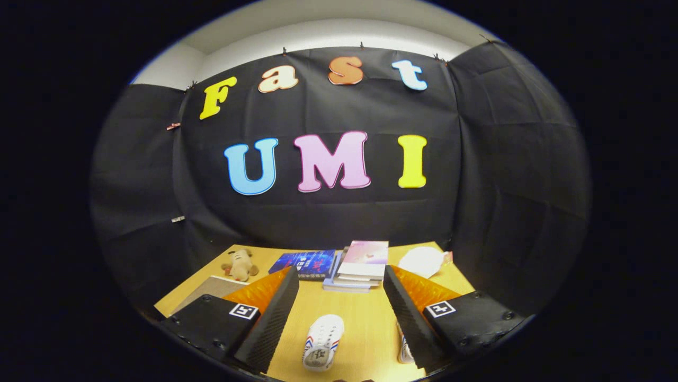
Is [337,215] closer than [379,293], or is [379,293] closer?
[379,293]

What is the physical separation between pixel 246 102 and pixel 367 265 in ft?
3.640

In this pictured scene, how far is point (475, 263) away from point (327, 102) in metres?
1.313

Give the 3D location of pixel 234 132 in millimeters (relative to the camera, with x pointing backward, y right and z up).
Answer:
(-781, -616, 420)

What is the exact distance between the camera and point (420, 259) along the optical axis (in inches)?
20.38

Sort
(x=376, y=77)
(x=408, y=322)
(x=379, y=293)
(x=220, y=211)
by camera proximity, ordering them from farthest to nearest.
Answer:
(x=220, y=211) → (x=376, y=77) → (x=379, y=293) → (x=408, y=322)

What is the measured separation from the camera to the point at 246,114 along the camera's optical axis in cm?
75.9

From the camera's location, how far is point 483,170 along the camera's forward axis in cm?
69.6

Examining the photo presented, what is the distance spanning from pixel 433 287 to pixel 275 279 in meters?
0.116

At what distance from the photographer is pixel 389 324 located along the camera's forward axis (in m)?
0.341

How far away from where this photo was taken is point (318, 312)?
41.6cm

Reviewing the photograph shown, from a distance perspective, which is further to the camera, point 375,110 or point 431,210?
point 431,210

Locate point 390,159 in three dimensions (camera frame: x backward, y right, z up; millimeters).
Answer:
(-838, 237, 219)

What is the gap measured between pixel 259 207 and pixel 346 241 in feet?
1.719

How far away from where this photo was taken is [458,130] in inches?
31.47

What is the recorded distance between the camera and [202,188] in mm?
854

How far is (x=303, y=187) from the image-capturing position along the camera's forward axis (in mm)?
856
